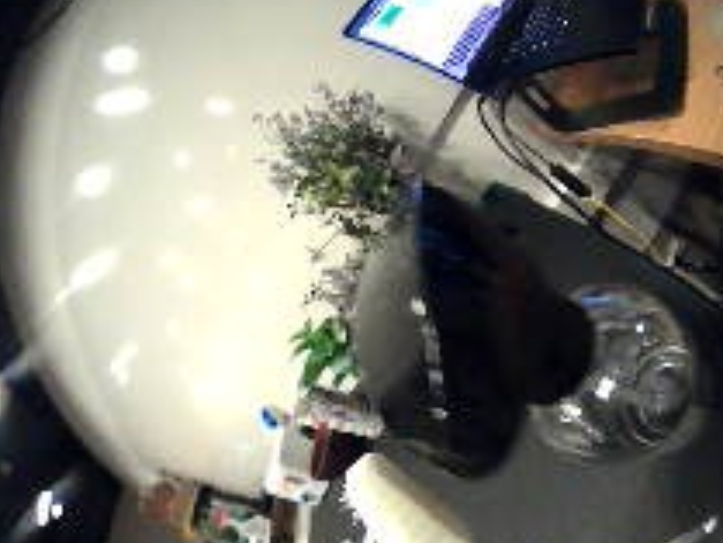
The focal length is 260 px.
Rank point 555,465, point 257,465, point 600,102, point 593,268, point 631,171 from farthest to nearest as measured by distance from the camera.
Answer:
point 257,465 → point 631,171 → point 600,102 → point 593,268 → point 555,465

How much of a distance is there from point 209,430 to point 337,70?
1602 millimetres

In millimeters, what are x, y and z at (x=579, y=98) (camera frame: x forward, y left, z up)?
(301, -364, 316)

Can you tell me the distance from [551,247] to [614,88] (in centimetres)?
29.2

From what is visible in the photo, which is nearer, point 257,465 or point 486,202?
point 486,202

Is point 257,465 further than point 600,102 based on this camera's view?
Yes

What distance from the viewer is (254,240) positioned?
2.245 feet

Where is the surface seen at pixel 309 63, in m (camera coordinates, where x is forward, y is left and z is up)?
(0.485, 0.133, 0.452)

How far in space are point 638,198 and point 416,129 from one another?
2.354 feet

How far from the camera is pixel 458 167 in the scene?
55.3 cm

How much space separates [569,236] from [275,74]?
25.78 inches

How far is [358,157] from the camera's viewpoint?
0.414 meters

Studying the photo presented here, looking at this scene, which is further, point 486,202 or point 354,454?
point 354,454

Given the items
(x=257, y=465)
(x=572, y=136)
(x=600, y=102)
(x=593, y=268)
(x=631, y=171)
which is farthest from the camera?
(x=257, y=465)

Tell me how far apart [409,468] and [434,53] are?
661 mm

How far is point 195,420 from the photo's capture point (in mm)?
1122

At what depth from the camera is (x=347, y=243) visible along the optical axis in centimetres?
64.4

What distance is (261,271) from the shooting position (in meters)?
0.723

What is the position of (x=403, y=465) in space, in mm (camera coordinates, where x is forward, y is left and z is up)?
(380, -58, -335)

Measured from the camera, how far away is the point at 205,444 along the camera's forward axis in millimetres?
1239

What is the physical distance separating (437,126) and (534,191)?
0.297 metres

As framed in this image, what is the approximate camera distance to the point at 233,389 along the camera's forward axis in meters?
0.966

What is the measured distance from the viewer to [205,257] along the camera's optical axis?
2.365ft
